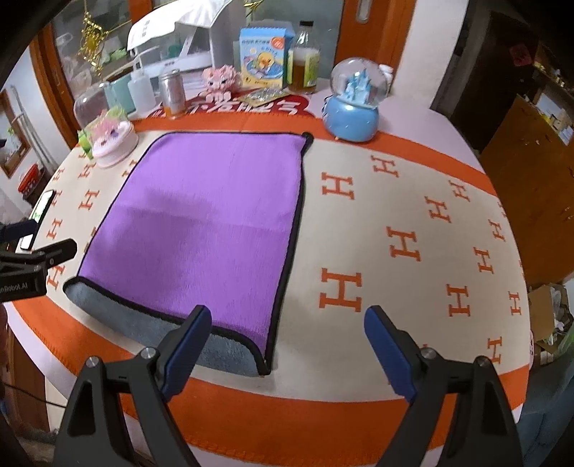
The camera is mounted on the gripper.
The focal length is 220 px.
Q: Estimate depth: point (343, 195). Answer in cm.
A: 28.6 centimetres
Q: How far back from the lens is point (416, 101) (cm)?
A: 51.6 centimetres
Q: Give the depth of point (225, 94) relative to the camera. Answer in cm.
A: 40.3 centimetres
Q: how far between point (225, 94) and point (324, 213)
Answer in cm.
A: 38.8 centimetres
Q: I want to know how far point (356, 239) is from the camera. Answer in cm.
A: 25.5 centimetres
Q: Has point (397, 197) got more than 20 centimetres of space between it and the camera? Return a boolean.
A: true
